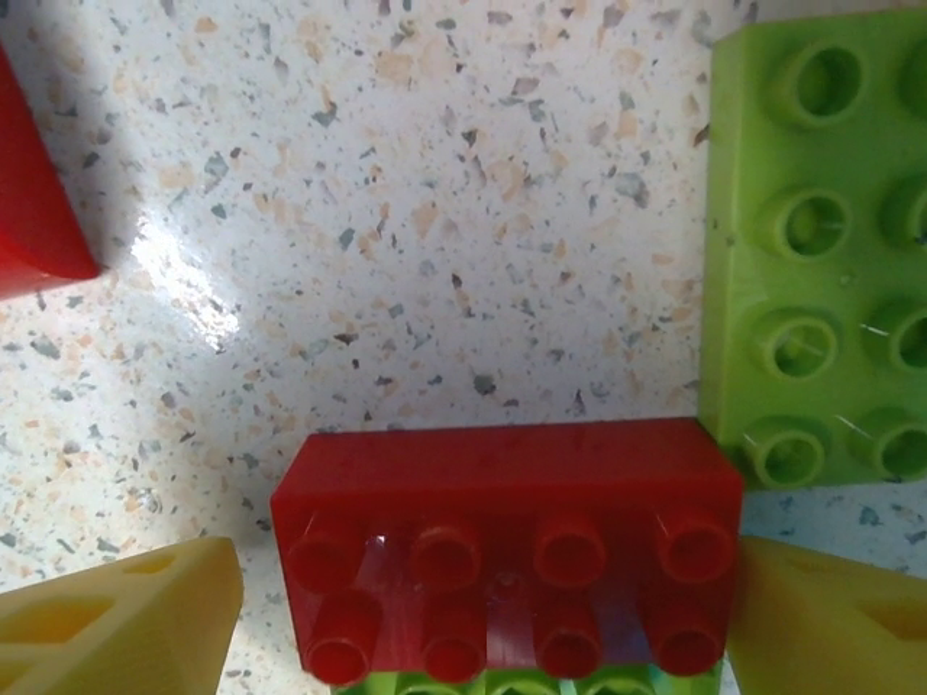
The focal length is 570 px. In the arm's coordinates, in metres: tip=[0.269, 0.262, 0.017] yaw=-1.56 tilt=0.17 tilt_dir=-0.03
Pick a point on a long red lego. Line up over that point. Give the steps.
Long red lego: at (507, 543)
Where the gripper would land: (474, 563)
Gap right in the image ≈ 0.005 m
Gap up in the image ≈ 0.012 m
Image right, in the arm's axes = (cos(yaw), sin(yaw)) = (cos(-1.56), sin(-1.56)) = (0.011, -1.000)
Image up, in the arm's axes = (-sin(yaw), cos(yaw)) = (1.000, 0.011)
Move = gap right * image right + gap up * image up = 0.005 * (0.011, -1.000) + 0.012 * (1.000, 0.011) = (0.012, -0.005) m
New position = tip + move = (0.269, 0.262) + (0.012, -0.005) = (0.281, 0.257) m
Distance to move = sqrt(0.012^2 + (-0.005)^2) = 0.013 m
Lined up already (within 0.02 m)? 0.013 < 0.02, so yes
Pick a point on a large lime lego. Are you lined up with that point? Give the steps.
Large lime lego: at (811, 245)
Where the gripper would land: (474, 563)
Gap right in the image ≈ 0.044 m
Gap up in the image ≈ 0.053 m
Image right, in the arm's axes = (cos(yaw), sin(yaw)) = (cos(-1.56), sin(-1.56)) = (0.011, -1.000)
Image up, in the arm's axes = (-sin(yaw), cos(yaw)) = (1.000, 0.011)
Move = gap right * image right + gap up * image up = 0.044 * (0.011, -1.000) + 0.053 * (1.000, 0.011) = (0.053, -0.043) m
New position = tip + move = (0.269, 0.262) + (0.053, -0.043) = (0.322, 0.219) m
Distance to move = sqrt(0.053^2 + (-0.043)^2) = 0.068 m
Lined up (within 0.02 m)? 0.068 >= 0.02, so no
